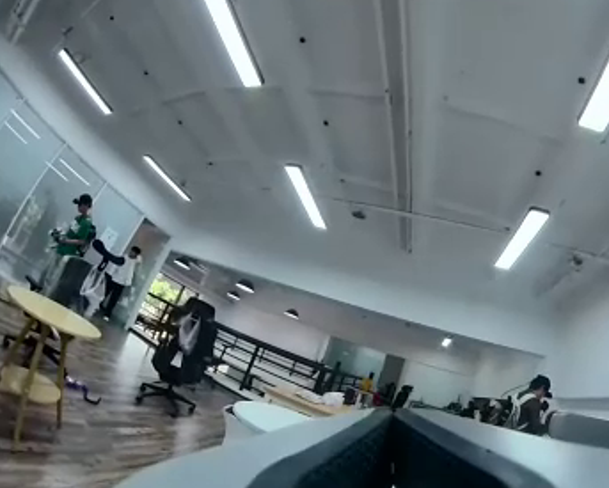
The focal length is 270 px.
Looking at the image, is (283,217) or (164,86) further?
(283,217)

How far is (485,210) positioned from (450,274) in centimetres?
145.6

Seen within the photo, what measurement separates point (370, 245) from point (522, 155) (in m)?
2.918

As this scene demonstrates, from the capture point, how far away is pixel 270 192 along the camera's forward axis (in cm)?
507.3

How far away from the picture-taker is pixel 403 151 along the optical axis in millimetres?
2614

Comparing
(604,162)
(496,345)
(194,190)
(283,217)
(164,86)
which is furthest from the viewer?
(194,190)

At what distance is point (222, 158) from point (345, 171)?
7.862 ft

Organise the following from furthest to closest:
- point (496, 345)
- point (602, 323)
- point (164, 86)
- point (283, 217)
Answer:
1. point (283, 217)
2. point (164, 86)
3. point (496, 345)
4. point (602, 323)

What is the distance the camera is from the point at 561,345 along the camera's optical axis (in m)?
2.467

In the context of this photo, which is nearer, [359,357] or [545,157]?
[545,157]

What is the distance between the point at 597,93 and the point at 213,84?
3.883m

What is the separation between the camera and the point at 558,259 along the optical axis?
240.8cm

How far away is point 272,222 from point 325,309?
214.6cm

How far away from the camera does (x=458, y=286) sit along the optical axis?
11.977 feet

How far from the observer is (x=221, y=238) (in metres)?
5.741

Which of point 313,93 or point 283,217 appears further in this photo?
point 283,217

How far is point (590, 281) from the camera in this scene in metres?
2.108

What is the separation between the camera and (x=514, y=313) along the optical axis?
3.098 meters

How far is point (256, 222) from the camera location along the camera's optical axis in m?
5.626

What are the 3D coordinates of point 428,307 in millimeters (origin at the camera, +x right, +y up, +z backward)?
(1850, -961, -3672)

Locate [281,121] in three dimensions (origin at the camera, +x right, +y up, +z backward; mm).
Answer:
(-334, 1536, -3393)

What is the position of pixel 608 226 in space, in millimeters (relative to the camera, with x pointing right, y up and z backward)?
(3001, 309, -1634)

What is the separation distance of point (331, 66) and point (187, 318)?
264.4 cm
